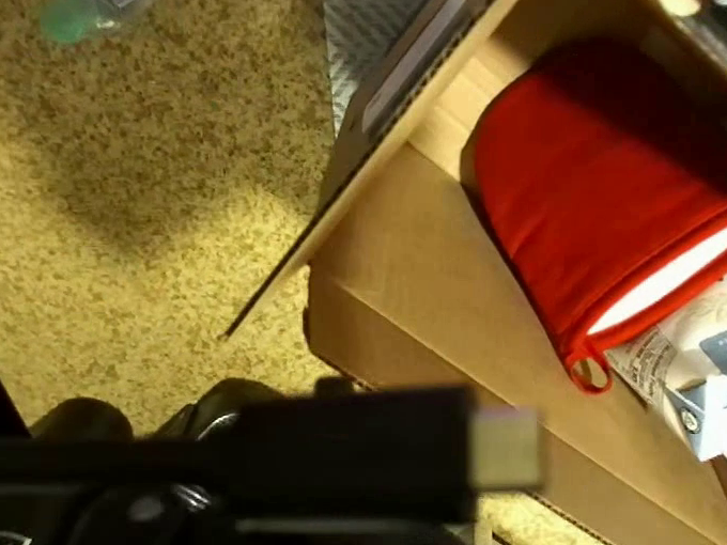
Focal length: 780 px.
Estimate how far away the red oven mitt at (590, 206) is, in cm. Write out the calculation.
Physical size ~ 14.3 cm
Edges: (516, 274), (698, 109)
Apparent size = sqrt((698 - 516)**2 + (274 - 109)**2) = 246 px
Distance from the camera = focal length * physical size / apparent size = 780 * 14.3 / 246 = 45.3 cm
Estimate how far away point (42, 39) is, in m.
0.532
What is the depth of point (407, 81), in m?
0.247
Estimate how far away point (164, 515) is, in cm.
10.7
